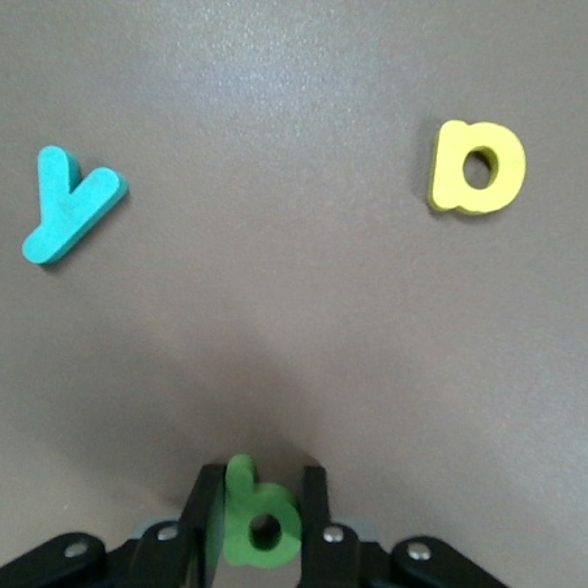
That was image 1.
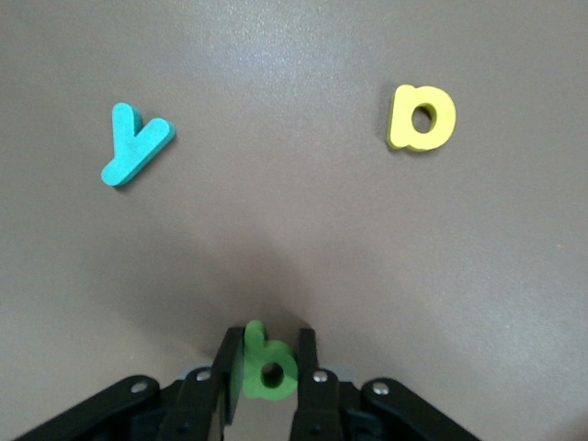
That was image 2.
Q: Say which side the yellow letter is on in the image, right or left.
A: Right
